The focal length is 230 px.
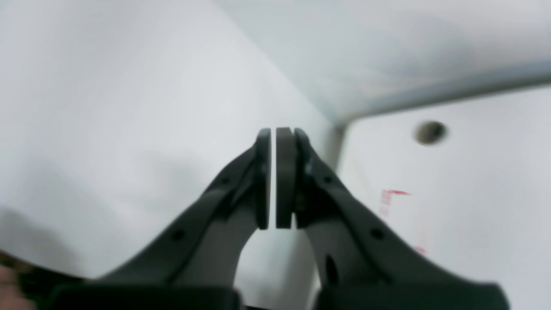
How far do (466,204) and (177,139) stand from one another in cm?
57.9

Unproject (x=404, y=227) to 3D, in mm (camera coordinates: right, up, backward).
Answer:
(260, -146, -488)

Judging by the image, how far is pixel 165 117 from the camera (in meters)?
0.47

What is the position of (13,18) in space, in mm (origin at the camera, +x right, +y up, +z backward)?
(-403, 210, -341)

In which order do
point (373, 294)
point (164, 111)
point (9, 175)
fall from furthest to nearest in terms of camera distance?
1. point (164, 111)
2. point (9, 175)
3. point (373, 294)

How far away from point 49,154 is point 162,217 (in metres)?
0.20

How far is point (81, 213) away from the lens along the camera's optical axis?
38.7 cm

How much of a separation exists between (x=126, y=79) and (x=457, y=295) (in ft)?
1.75

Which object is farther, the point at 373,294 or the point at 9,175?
the point at 9,175

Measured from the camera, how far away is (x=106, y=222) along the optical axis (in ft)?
1.34

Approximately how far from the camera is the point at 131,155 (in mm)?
435

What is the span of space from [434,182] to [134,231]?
60.8cm

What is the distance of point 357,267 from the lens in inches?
2.39

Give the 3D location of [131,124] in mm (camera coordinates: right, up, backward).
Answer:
(-278, 62, -436)

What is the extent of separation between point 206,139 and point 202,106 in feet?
0.24

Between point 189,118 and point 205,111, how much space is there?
4.1 centimetres

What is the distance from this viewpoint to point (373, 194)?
0.57m

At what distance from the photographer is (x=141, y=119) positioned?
446 millimetres

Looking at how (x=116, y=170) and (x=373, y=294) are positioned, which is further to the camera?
(x=116, y=170)

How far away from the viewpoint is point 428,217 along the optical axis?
469 mm

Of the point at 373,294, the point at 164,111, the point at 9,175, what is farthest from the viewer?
the point at 164,111

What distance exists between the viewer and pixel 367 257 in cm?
5.6
